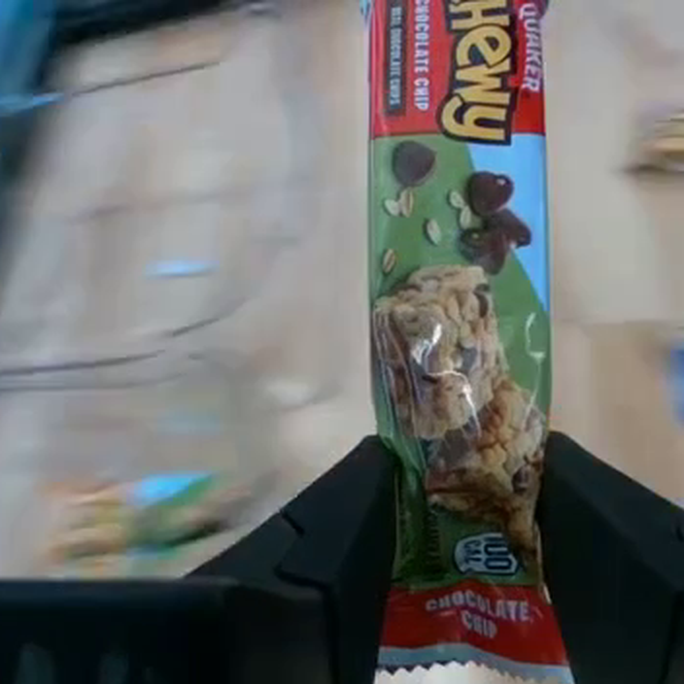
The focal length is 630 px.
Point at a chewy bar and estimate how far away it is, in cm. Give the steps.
Position in the image: (455, 168)
Edges: (374, 342), (549, 337)
Apparent span = √((549 - 374)² + (342 - 337)²) = 175 px
Actual span ≈ 2.7 cm
Distance from the camera = focal length × actual span / apparent span = 630 × 2.7 / 175 = 9.7 cm
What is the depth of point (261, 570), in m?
0.061
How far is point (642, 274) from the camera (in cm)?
29.7
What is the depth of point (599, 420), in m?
0.274
